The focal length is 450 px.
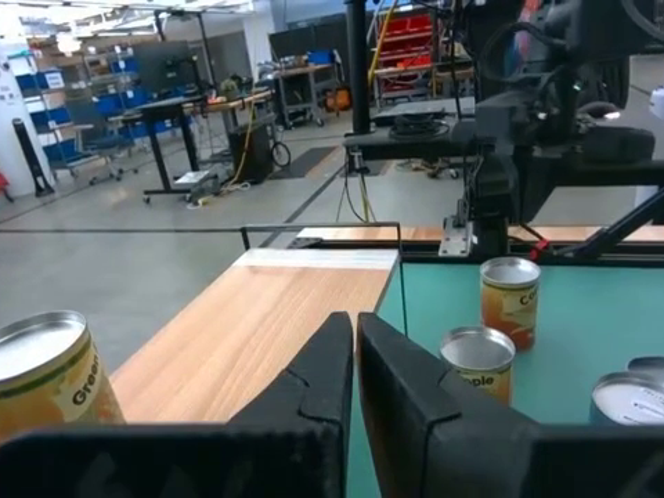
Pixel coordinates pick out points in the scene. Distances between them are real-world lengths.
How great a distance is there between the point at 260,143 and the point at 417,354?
188.95 inches

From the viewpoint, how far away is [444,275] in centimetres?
74.0

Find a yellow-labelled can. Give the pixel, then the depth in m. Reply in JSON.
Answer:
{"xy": [39, 372], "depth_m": 0.218}

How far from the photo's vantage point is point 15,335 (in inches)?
10.01

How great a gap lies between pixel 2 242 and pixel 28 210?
0.962m

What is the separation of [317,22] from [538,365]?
5816mm

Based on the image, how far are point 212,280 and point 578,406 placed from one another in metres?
2.467

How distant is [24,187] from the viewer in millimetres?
5005

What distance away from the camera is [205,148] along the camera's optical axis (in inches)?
205.40

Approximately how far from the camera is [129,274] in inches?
115.34

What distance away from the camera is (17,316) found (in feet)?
8.477

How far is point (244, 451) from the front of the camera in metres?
0.035

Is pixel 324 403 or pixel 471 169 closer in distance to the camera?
pixel 324 403

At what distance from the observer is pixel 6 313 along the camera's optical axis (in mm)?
2637

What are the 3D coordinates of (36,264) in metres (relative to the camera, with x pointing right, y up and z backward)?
(-2.243, -0.120, -3.278)

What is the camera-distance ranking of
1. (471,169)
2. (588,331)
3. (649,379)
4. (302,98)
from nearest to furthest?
(649,379), (588,331), (471,169), (302,98)

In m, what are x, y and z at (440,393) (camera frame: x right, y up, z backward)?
(0.016, -0.021, -0.066)

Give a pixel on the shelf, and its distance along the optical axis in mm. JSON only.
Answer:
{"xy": [248, 317], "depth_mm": 425}

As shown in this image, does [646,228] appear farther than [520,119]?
Yes
